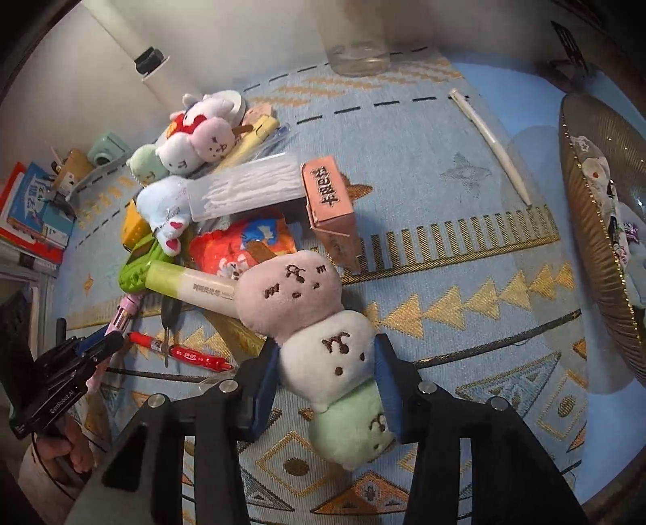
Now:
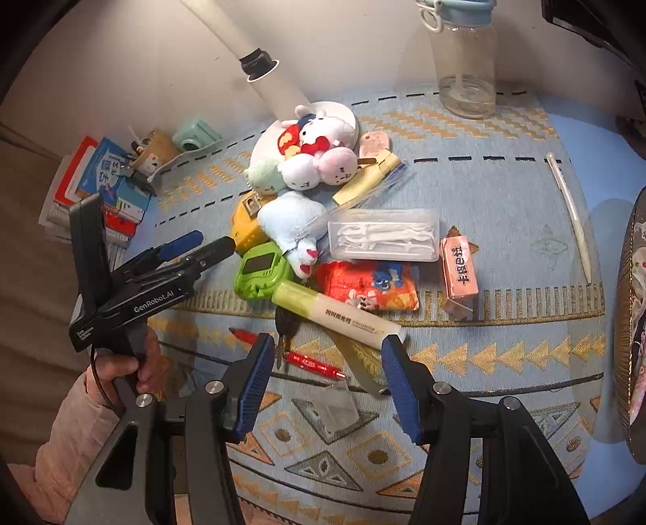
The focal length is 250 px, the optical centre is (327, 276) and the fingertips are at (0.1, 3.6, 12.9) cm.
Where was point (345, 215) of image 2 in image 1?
[208, 179]
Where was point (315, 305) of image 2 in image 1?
[183, 282]
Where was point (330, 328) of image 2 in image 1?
[202, 306]
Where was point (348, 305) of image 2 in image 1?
[220, 276]
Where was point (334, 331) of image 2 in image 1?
[210, 311]
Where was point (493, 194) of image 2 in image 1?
[387, 135]
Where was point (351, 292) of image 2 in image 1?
[221, 261]
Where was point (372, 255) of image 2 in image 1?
[232, 209]
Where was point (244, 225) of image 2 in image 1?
[132, 219]
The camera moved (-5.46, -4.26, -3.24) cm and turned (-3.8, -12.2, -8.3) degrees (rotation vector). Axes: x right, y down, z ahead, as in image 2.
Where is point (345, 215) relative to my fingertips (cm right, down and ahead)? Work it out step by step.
In image 1: (208, 179)
Lens distortion: too large to triangulate
Depth ≈ 21.4 cm
Right of the camera = (x − centre x) × depth / focal length = (345 − 327) × 21.4 / 250 = 1.5 cm
Down from the camera = (y − centre y) × depth / focal length = (215 − 276) × 21.4 / 250 = -5.2 cm
Offset = (right, down, depth) − fingertips = (1.5, -5.2, 21.4) − (0.1, 3.6, 12.9) = (1.4, -8.8, 8.5) cm
Would the fingertips close on that exact spot? no
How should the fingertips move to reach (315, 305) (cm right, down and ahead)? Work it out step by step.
In image 1: (183, 282)
Lens distortion: too large to triangulate
Depth ≈ 20.3 cm
Right of the camera = (x − centre x) × depth / focal length = (315 − 327) × 20.3 / 250 = -1.0 cm
Down from the camera = (y − centre y) × depth / focal length = (305 − 276) × 20.3 / 250 = 2.4 cm
Offset = (right, down, depth) − fingertips = (-1.0, 2.4, 20.3) − (0.1, 3.6, 12.9) = (-1.1, -1.2, 7.4) cm
Would the fingertips close on that exact spot? no
